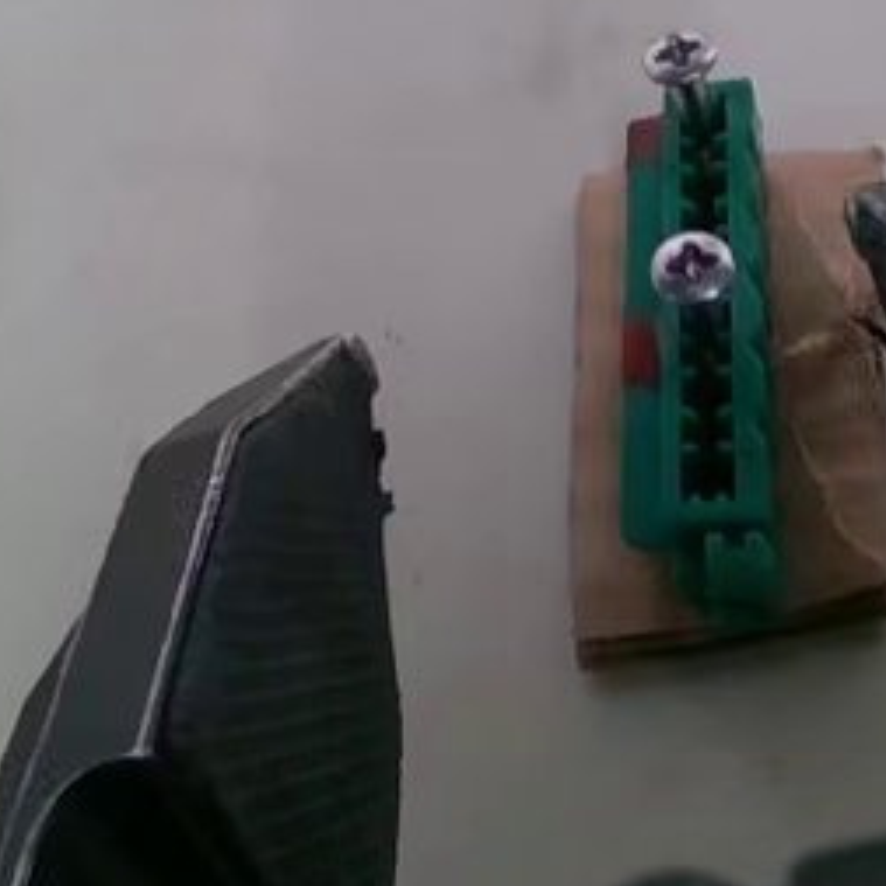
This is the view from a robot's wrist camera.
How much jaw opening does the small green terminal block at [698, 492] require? The small green terminal block at [698, 492]: about 1.1 centimeters.
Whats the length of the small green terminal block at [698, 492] Estimated 4.9 centimeters.
